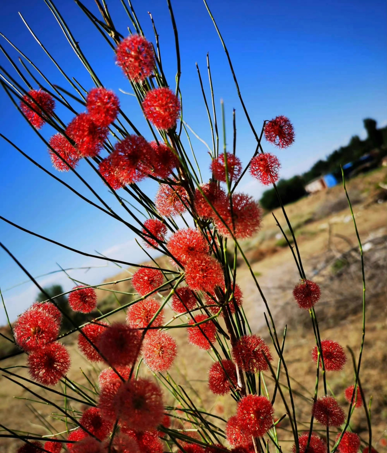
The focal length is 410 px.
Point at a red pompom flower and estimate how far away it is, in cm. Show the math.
Position in the image: (135, 57)
Edge pixels: (128, 36), (143, 79)
Apparent size = sqrt((143 - 128)**2 + (79 - 36)**2) = 46 px
Real size ~ 1.4 cm
Depth = focal length * real size / apparent size = 410 * 1.4 / 46 = 12.5 cm
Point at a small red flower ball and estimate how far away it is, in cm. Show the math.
Position in the image: (132, 159)
Edge pixels: (124, 184), (138, 135)
Apparent size = sqrt((138 - 124)**2 + (184 - 135)**2) = 51 px
Real size ~ 1.5 cm
Depth = focal length * real size / apparent size = 410 * 1.5 / 51 = 12.1 cm
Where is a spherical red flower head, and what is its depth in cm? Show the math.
Position in the image: (140, 404)
Edge pixels: (128, 380), (151, 428)
Apparent size = sqrt((151 - 128)**2 + (428 - 380)**2) = 53 px
Real size ~ 1.4 cm
Depth = focal length * real size / apparent size = 410 * 1.4 / 53 = 10.8 cm
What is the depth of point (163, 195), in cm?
14.8
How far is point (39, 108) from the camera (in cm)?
12.9
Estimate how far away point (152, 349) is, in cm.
14.0
